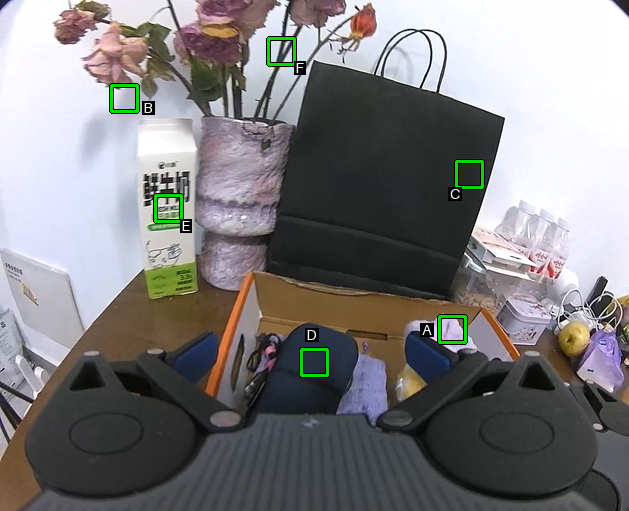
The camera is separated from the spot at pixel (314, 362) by 26 cm.
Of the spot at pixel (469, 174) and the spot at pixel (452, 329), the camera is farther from the spot at pixel (469, 174).
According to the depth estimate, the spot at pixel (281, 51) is 24 cm from the camera.
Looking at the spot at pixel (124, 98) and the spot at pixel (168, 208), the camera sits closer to the spot at pixel (168, 208).
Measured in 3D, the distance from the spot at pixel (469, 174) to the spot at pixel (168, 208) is 37 cm.
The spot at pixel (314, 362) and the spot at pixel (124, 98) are 53 cm apart.
